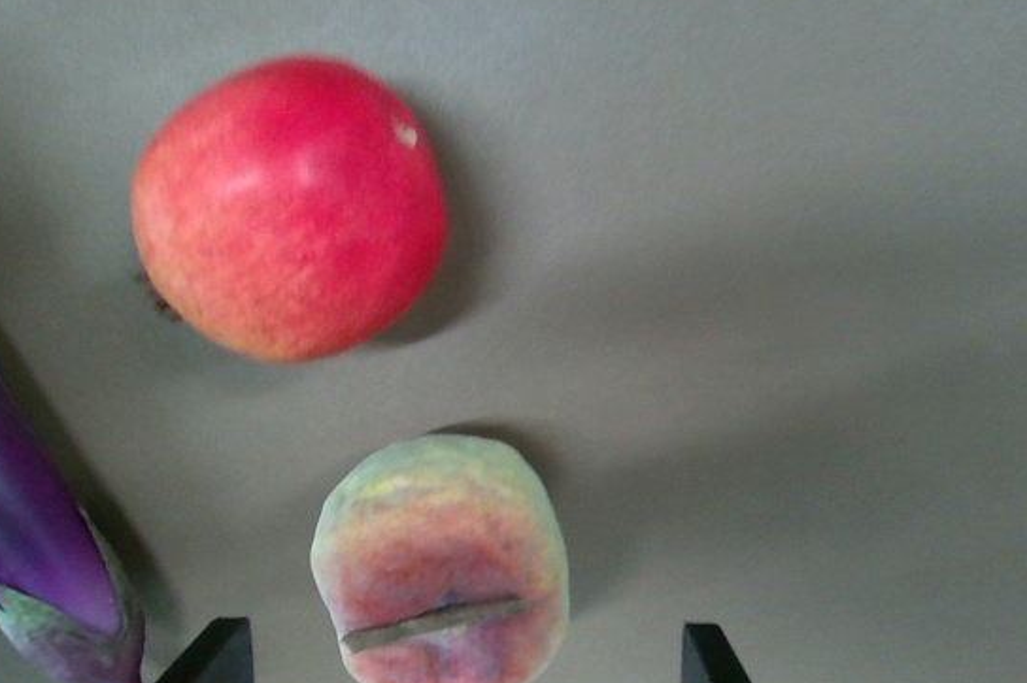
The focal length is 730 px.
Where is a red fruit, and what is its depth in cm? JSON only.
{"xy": [287, 206], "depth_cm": 15.7}
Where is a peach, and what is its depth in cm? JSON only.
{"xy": [438, 559], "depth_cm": 18.4}
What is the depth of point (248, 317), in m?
0.170
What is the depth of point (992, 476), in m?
0.237
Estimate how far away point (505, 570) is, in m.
0.188
